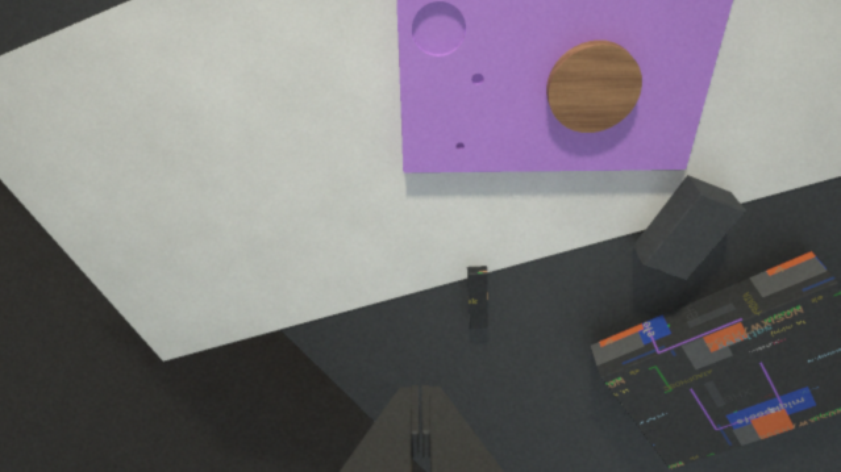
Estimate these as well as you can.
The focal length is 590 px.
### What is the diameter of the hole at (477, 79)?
0.7cm

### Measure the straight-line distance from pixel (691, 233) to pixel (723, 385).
14.0cm

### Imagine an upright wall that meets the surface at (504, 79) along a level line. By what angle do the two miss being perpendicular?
0 deg

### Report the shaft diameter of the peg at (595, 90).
4.9cm

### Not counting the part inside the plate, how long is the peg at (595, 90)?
0.8cm

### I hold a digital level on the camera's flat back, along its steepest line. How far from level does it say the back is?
36 deg

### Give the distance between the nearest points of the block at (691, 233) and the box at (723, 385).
4.5cm

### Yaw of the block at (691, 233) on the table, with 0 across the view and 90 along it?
68 deg

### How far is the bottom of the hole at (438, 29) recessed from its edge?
0.4cm

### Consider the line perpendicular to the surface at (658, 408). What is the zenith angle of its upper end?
0 deg

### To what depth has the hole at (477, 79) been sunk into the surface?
0.4cm

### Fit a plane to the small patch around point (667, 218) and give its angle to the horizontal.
90 deg

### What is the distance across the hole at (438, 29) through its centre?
2.8cm

